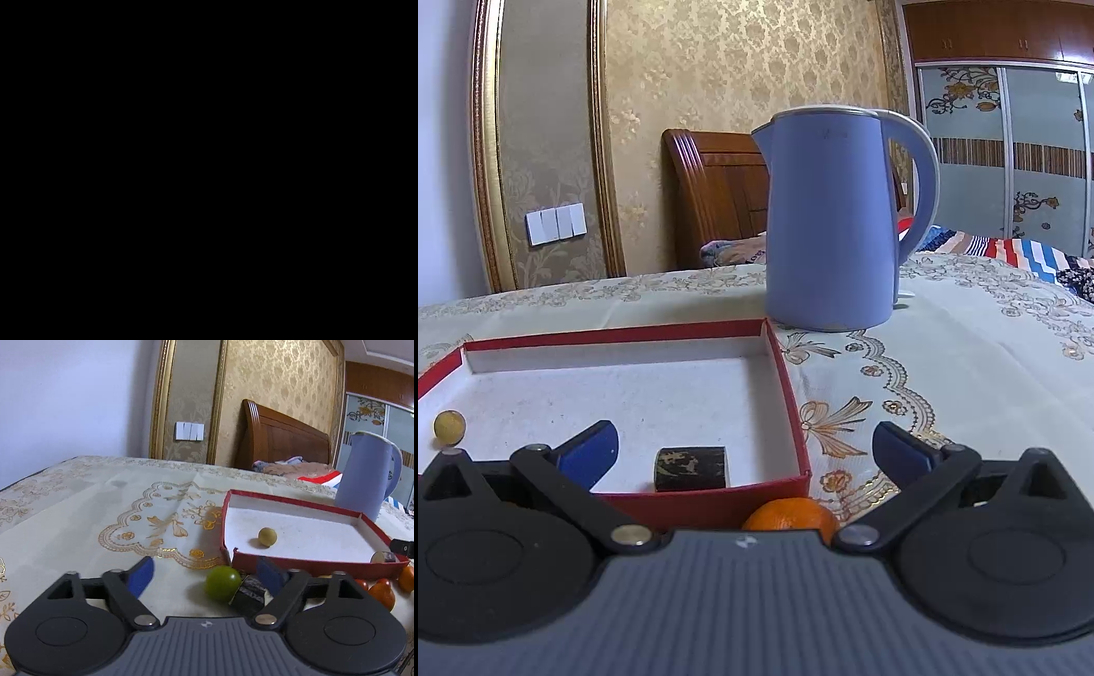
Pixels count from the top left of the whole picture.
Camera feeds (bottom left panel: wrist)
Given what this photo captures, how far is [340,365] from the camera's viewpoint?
2.055 metres

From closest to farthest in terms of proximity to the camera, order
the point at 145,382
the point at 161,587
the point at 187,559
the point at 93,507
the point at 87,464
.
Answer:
the point at 161,587, the point at 187,559, the point at 93,507, the point at 87,464, the point at 145,382

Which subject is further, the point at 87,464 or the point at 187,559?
the point at 87,464

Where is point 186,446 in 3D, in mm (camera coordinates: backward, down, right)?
(-1044, -321, -106)

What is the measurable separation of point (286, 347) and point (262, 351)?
411 millimetres

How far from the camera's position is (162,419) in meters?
0.882

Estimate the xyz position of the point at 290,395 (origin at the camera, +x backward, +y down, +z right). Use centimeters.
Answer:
(-154.8, -101.6, 75.2)

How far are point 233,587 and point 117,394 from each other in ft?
3.143

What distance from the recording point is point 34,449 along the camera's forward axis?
1.972 ft

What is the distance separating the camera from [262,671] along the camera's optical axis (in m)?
0.038

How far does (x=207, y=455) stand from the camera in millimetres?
1155

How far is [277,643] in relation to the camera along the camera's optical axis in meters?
0.048

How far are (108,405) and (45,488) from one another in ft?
1.950

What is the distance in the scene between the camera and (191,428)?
1012 millimetres

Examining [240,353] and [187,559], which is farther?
[240,353]

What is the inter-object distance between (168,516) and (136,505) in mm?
68

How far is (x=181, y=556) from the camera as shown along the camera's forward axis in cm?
24.1
